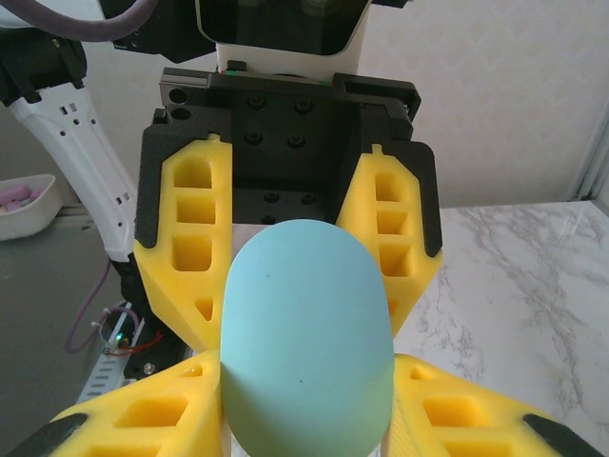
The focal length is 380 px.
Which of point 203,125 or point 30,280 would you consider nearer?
point 203,125

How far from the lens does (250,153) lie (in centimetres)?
14.4

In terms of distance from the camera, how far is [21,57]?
13.61 inches

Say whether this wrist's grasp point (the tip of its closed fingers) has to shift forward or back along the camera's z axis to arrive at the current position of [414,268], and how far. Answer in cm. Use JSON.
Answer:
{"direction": "forward", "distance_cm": 1.9}

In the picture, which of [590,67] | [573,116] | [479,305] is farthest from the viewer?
[573,116]

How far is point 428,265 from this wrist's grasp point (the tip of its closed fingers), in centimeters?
4.9

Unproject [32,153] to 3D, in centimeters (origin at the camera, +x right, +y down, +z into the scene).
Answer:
(-56.9, -16.3, 77.9)

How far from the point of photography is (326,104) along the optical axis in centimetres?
13.1

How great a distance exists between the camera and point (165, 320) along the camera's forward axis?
0.342ft

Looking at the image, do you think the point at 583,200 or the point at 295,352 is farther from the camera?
the point at 583,200

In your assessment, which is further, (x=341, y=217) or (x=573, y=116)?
(x=573, y=116)

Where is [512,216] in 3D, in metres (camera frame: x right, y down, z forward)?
(0.388, -0.028, 0.698)

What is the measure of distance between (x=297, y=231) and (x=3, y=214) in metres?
0.825

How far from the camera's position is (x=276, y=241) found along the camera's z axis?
9.6 centimetres

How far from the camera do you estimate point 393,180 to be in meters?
0.121

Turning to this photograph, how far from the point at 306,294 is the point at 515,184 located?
0.813 m

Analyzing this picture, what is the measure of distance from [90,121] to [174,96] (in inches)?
13.22

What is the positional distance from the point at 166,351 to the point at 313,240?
476 mm

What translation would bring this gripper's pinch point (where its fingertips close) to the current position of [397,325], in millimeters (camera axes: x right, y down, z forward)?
(26, -9, 15)

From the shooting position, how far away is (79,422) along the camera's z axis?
0.061 m

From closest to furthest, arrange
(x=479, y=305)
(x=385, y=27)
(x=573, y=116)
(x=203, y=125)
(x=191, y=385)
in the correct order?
(x=191, y=385) < (x=203, y=125) < (x=479, y=305) < (x=385, y=27) < (x=573, y=116)

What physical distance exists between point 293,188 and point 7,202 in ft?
2.860

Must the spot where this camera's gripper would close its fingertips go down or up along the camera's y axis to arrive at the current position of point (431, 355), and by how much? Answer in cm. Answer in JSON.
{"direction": "down", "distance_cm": 12.4}

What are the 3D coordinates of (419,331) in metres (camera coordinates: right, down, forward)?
(0.156, 0.137, 0.510)

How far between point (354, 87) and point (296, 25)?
47 millimetres

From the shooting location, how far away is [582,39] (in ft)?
1.983

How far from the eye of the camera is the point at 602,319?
0.503 meters
